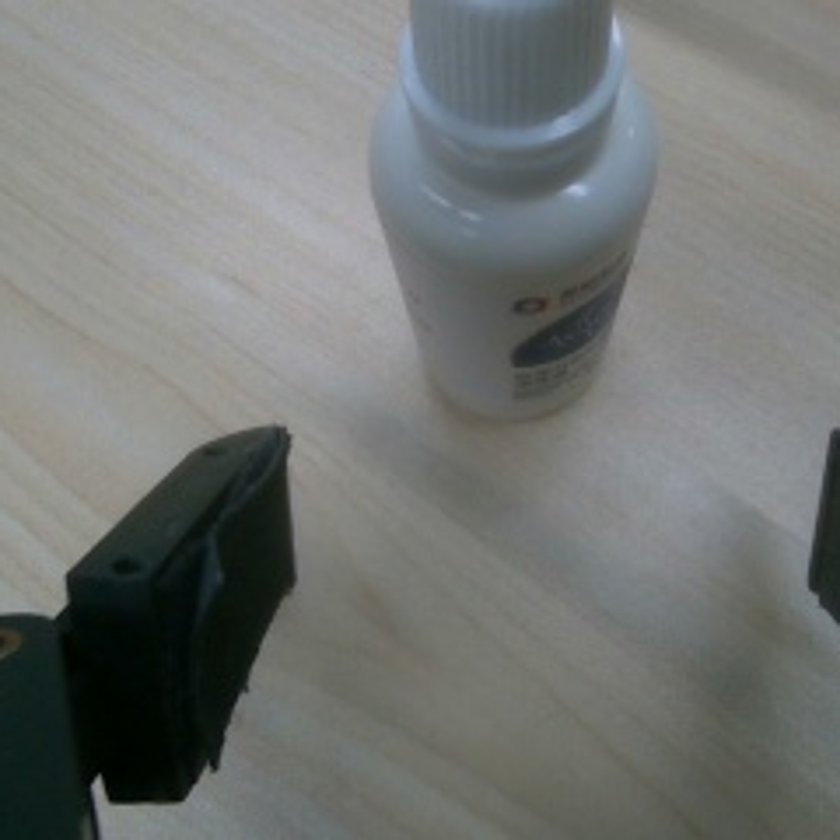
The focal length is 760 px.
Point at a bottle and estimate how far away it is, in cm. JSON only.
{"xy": [512, 229], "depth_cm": 7.2}
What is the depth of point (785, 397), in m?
0.122
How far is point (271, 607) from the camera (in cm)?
8.7
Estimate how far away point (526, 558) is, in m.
0.116
